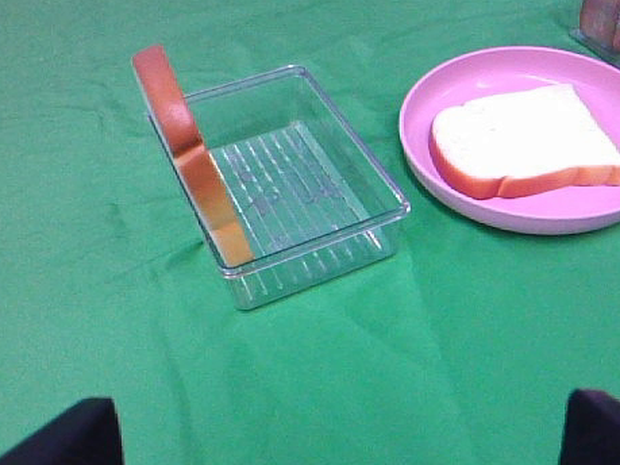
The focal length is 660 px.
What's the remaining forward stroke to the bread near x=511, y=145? About 40.7 cm, forward only.
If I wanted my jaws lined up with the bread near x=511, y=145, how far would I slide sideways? Probably 13.7 cm right.
